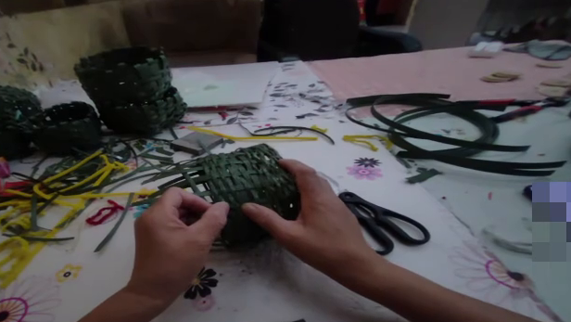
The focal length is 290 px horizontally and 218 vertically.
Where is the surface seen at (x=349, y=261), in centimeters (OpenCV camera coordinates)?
(5.0, 10.6, 23.5)

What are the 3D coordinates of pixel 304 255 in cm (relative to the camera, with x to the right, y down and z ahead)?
(1.5, 10.4, 23.9)

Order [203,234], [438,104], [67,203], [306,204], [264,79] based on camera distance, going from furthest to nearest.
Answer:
[264,79], [438,104], [67,203], [306,204], [203,234]

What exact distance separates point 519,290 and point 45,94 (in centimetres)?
137.7

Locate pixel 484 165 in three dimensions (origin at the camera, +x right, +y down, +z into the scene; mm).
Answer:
(313, 14, 547)

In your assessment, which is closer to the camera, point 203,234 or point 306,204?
point 203,234

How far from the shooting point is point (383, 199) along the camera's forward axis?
1.434 ft

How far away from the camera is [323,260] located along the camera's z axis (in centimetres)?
23.6

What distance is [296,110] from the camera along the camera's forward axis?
0.75 meters

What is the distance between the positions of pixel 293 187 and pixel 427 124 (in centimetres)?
49.2

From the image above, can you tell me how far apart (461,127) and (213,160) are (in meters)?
0.56

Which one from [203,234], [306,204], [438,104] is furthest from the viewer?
[438,104]

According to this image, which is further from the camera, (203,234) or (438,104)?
(438,104)

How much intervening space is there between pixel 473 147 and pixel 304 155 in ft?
0.96

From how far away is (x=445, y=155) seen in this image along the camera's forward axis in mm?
562

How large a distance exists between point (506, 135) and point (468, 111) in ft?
0.39

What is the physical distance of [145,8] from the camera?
1.52 m

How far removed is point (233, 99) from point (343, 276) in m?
0.67

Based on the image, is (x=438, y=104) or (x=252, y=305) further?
(x=438, y=104)

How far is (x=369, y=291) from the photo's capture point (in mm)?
226

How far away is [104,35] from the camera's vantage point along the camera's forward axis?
1467mm

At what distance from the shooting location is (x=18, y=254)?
30.6 cm

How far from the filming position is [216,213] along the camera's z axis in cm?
24.1
